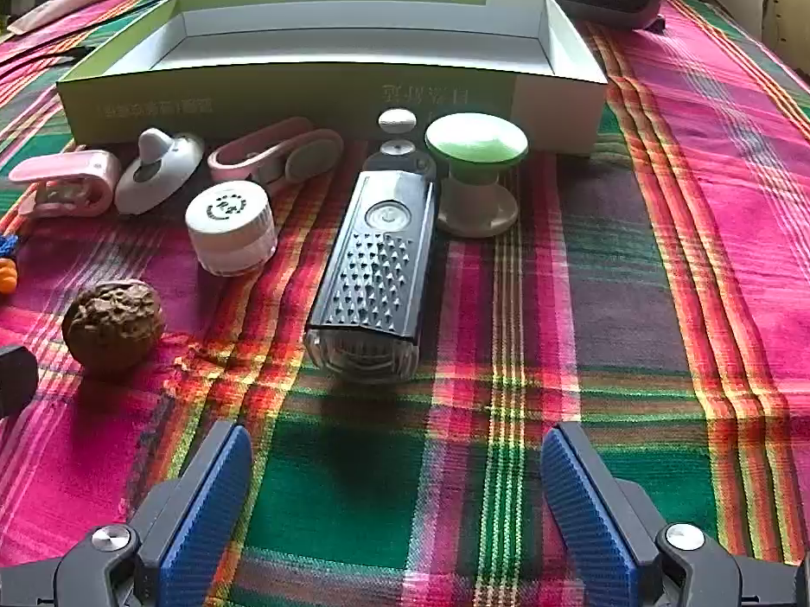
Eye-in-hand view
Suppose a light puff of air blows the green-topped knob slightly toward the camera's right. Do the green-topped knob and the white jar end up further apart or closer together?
Further apart.
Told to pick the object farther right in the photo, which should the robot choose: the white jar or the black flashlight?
The black flashlight.
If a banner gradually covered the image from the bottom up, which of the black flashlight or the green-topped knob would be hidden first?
The black flashlight.
